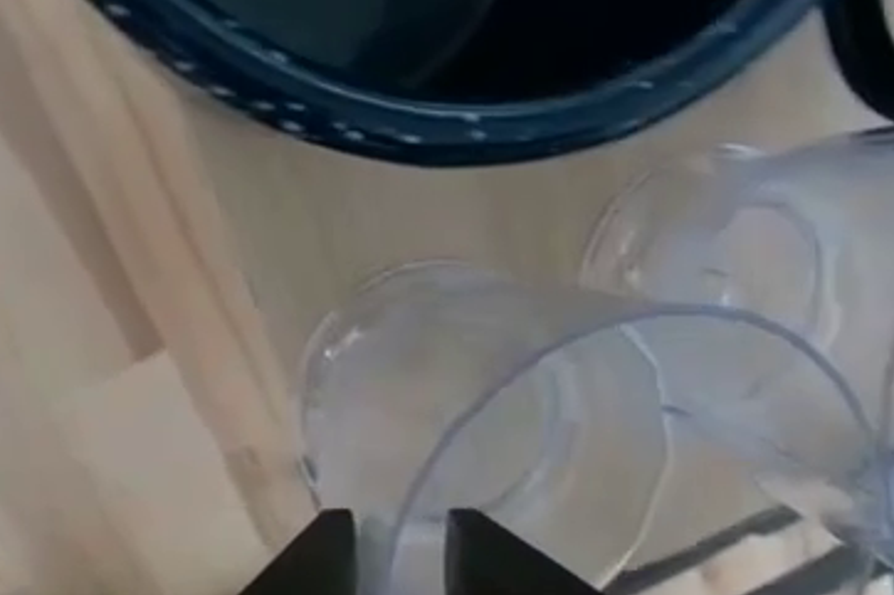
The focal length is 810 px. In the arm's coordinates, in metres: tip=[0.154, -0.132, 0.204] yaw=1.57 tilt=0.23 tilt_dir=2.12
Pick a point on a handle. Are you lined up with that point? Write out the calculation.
Handle: pixel (887, 80)
Spot straight below the gripper: (260, 322)
Error right in the image ~ 0.267 m
Error up in the image ~ 0.098 m
Image right, in the arm's axes = (cos(yaw), sin(yaw)) = (cos(1.57), sin(1.57)) = (0.001, 1.000)
Image up, in the arm's axes = (-sin(yaw), cos(yaw)) = (-1.000, 0.001)
Move = error right * image right + error up * image up = 0.267 * (0.001, 1.000) + 0.098 * (-1.000, 0.001) = (-0.098, 0.267) m
Goal = tip + move = (0.154, -0.132) + (-0.098, 0.267) = (0.056, 0.135) m
Length of the move = sqrt((-0.098)**2 + 0.267**2) = 0.284 m
Lined up (within 0.02 m)? 0.284 >= 0.02, so no
